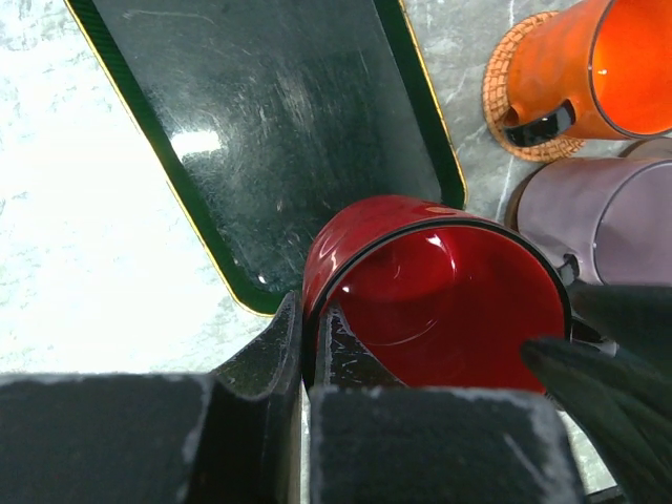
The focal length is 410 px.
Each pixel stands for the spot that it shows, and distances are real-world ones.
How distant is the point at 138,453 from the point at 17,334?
0.330 meters

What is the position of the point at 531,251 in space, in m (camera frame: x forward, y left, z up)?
(0.129, -0.062, 0.001)

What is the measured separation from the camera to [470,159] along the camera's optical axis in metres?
0.314

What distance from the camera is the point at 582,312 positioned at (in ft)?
0.457

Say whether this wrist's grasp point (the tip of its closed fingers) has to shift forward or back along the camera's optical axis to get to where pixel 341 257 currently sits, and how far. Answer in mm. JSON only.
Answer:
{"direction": "back", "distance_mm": 23}

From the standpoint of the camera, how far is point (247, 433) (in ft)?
0.165

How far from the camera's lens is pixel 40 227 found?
27.0 cm

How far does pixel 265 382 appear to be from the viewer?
72 mm

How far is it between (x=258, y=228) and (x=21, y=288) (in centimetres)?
16.6

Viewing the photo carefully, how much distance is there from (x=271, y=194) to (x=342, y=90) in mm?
87

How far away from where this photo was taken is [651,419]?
0.093 metres

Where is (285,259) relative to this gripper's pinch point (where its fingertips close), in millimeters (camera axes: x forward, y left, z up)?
(153, 30, 14)

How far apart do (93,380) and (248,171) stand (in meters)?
0.261

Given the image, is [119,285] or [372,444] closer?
[372,444]

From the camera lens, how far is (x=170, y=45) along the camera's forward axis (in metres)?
0.257

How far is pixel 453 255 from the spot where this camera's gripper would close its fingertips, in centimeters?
7.8

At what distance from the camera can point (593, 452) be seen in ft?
1.361

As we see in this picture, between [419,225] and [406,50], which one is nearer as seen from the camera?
[419,225]

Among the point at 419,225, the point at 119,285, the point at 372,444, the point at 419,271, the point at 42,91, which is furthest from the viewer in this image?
the point at 119,285

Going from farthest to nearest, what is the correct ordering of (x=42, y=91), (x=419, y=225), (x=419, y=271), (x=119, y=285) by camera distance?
(x=119, y=285), (x=42, y=91), (x=419, y=271), (x=419, y=225)

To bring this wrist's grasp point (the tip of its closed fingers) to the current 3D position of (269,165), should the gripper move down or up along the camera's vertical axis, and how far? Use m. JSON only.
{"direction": "up", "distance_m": 0.079}

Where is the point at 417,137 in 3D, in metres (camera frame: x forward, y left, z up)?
(0.298, -0.060, 0.085)

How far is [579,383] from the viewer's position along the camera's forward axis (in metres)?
0.111

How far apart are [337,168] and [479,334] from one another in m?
0.164

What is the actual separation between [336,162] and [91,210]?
0.555 ft

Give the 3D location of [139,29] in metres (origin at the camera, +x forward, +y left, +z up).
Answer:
(0.252, 0.121, 0.139)

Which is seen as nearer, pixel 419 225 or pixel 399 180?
pixel 419 225
